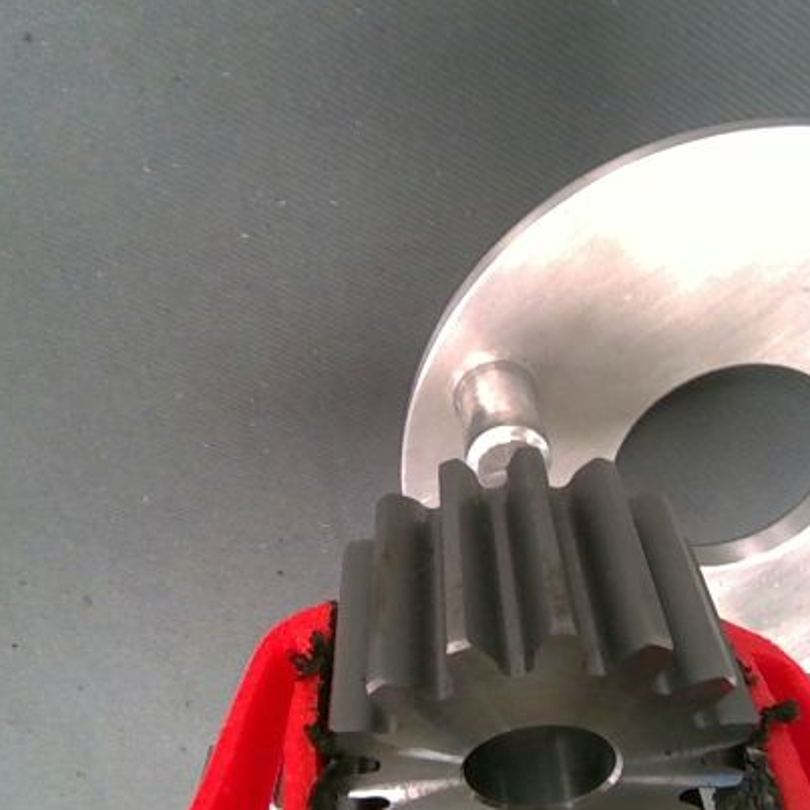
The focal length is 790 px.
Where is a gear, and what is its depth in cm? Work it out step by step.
Pixel: (539, 692)
Edge pixels: (332, 696), (717, 621)
Span in the image = √((717 - 332)² + (696 - 621)²) = 392 px
Actual span ≈ 3.7 cm
Distance from the camera = focal length · actual span / span in the image = 790 · 3.7 / 392 = 7.5 cm
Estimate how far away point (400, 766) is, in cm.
7.7
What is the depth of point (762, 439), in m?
0.163
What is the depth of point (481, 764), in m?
0.082
